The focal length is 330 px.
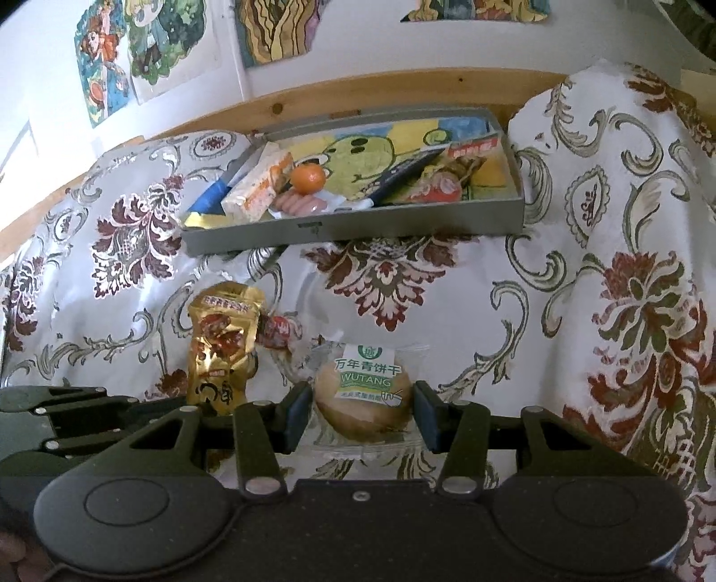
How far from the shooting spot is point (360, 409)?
0.13 metres

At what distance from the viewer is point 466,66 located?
14.20 inches

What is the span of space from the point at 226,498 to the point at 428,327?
0.20 meters

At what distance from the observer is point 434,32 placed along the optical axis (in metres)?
0.37

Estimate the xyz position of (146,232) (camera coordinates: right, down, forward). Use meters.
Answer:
(-0.280, -0.099, 0.363)

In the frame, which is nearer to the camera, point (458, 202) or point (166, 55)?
point (458, 202)

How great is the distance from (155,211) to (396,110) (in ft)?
1.20

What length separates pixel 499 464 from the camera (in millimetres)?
160

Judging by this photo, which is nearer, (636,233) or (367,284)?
(636,233)

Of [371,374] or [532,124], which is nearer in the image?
[371,374]

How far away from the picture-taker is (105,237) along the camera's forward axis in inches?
13.64

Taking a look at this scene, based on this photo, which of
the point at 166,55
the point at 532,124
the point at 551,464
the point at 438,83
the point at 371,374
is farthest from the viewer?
the point at 166,55

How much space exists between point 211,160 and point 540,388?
0.48 meters

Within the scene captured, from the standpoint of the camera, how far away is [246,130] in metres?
0.48

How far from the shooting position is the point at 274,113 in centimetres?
46.2

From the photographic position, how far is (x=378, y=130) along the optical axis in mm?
433

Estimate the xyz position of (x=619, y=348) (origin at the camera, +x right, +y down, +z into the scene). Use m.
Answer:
(0.144, 0.022, 0.146)

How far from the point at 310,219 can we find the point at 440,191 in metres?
0.11

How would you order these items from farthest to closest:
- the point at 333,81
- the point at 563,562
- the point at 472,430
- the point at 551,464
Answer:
the point at 333,81 > the point at 472,430 > the point at 551,464 > the point at 563,562

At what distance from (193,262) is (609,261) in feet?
1.37

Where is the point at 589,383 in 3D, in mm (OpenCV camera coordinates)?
(121, 39, 146)

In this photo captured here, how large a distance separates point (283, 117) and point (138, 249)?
0.987 feet

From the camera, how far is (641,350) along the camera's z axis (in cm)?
13.5
